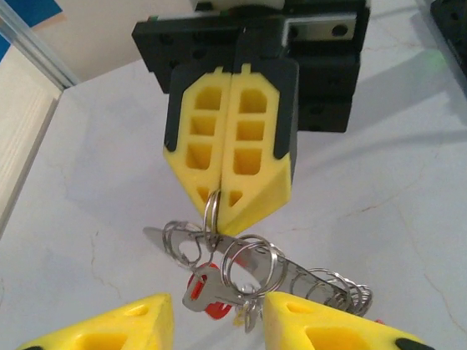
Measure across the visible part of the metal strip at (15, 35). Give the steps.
True size ≈ 5.5 cm
Opposite edges: (9, 42), (26, 24)
Size in pixels = √((26 - 9)² + (42 - 24)²) = 25 px
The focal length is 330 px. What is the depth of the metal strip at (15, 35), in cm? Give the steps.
Depth = focal length · true size / size in pixels = 330 · 5.5 / 25 = 72.6 cm
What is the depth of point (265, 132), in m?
0.126
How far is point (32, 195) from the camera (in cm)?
59.7
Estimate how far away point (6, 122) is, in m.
0.664
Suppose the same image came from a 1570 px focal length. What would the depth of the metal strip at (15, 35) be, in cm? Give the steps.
Depth = focal length · true size / size in pixels = 1570 · 5.5 / 25 = 345.4 cm
